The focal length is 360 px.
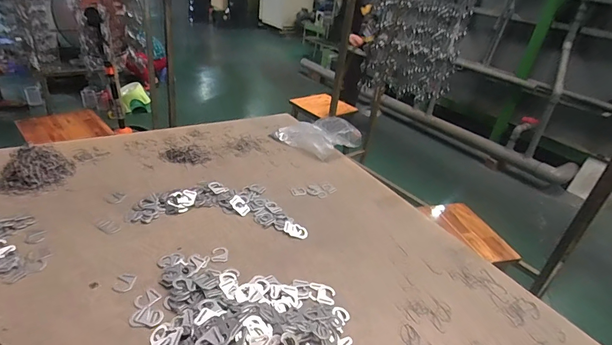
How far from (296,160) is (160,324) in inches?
26.38

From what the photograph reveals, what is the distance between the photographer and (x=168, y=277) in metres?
0.717

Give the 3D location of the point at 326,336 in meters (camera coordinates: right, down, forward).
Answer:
(0.034, 0.271, 0.606)

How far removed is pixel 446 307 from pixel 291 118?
0.910 meters

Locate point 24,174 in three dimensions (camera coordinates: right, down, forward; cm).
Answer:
(-70.5, 0.6, 89.4)

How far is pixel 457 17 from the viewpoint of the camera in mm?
1550

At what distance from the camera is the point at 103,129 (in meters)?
1.587

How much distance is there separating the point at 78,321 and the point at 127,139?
0.683 metres

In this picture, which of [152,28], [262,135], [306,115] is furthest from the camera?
[306,115]

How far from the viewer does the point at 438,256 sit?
0.871m

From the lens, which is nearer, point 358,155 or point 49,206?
point 49,206

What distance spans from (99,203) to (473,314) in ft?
2.902

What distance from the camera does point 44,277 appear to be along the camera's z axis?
0.687 m

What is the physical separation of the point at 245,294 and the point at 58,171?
2.118 ft

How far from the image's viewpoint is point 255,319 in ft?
1.836

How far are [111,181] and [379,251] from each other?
0.728 metres

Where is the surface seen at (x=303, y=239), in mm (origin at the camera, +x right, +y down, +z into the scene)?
(-6, 160, 872)

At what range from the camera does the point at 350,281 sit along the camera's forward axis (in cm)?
77.3

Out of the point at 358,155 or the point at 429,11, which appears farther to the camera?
the point at 358,155

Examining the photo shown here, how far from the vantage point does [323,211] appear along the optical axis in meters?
0.974

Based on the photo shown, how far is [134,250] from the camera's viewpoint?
30.47 inches

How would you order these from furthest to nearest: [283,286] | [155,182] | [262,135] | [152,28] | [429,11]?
1. [152,28]
2. [429,11]
3. [262,135]
4. [155,182]
5. [283,286]

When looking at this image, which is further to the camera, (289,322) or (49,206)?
(49,206)
